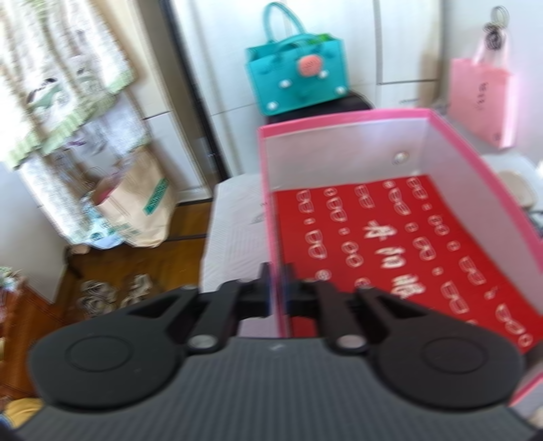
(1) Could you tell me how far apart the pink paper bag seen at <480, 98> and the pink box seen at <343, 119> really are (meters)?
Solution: 0.829 m
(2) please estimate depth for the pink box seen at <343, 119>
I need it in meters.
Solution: 0.256 m
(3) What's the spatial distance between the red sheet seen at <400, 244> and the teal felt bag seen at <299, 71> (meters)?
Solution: 0.626 m
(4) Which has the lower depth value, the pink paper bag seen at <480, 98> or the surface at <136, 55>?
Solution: The pink paper bag seen at <480, 98>
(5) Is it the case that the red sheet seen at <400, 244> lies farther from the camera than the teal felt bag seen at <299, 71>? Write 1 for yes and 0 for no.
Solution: 0
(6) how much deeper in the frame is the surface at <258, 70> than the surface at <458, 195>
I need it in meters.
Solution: 0.429 m
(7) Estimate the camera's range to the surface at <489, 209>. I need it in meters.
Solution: 0.170 m
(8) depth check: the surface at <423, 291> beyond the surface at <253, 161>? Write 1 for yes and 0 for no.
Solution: 0
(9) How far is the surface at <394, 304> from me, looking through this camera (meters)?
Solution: 0.077 m
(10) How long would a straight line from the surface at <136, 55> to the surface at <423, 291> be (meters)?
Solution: 1.107 m
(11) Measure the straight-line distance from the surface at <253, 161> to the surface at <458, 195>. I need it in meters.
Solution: 0.964 m
